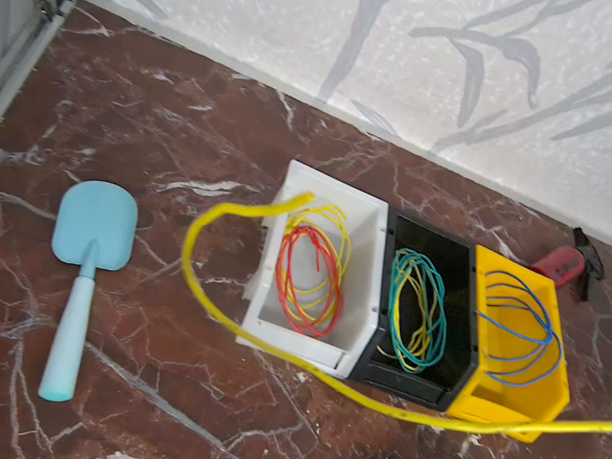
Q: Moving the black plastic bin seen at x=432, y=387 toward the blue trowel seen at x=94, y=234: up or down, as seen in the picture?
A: up
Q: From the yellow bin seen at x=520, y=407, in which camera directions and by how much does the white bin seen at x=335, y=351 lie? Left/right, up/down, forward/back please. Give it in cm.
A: left: 23.2, up: 7.8 and back: 7.7
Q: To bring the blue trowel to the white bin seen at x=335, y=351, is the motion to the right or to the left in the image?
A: right
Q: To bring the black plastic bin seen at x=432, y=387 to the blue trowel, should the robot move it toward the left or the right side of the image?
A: left
